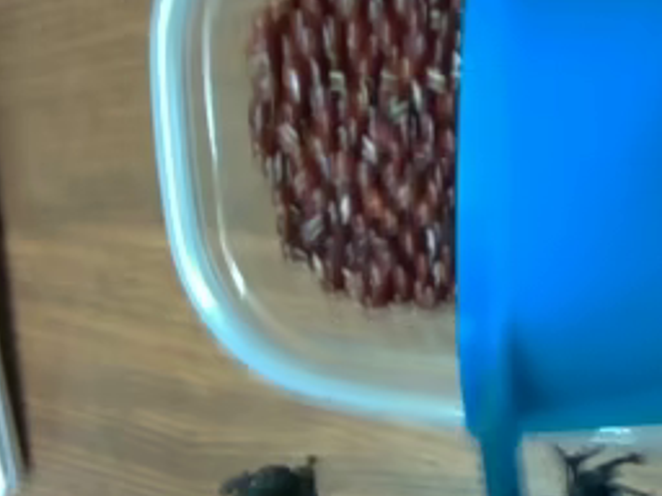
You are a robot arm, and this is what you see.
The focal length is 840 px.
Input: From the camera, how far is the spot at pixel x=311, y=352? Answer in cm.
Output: 19.2
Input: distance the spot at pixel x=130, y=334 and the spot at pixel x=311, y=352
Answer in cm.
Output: 14.1
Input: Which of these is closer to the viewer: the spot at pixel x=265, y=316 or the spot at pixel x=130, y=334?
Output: spot at pixel x=265, y=316
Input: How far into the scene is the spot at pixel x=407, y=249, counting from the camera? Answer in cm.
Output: 19.8
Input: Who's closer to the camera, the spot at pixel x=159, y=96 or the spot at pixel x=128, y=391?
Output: spot at pixel x=159, y=96
